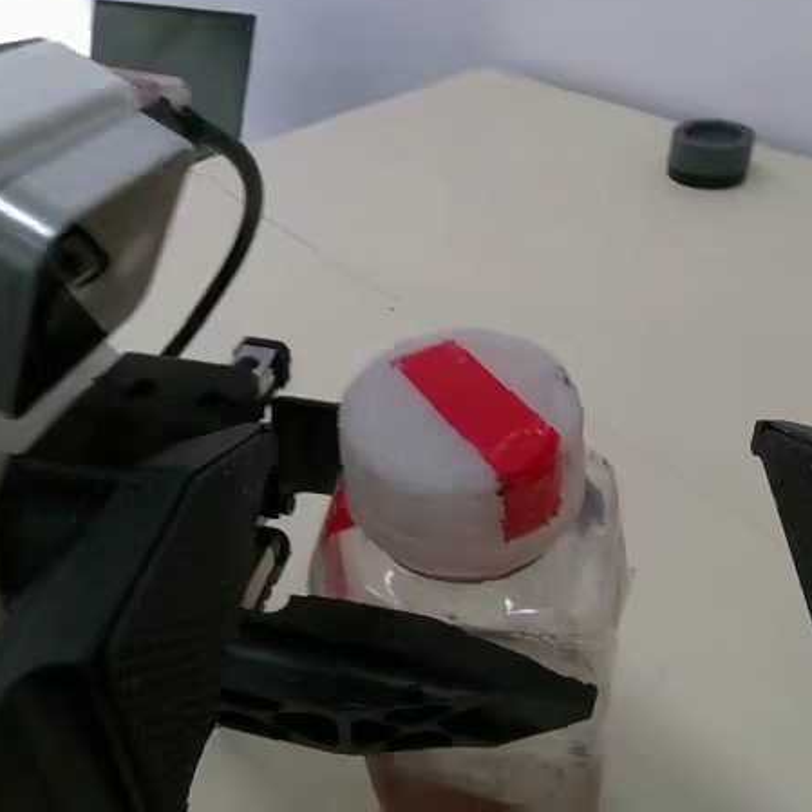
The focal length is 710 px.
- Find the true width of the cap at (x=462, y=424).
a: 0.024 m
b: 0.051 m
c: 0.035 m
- c
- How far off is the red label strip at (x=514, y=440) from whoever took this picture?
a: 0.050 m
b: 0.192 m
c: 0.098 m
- c
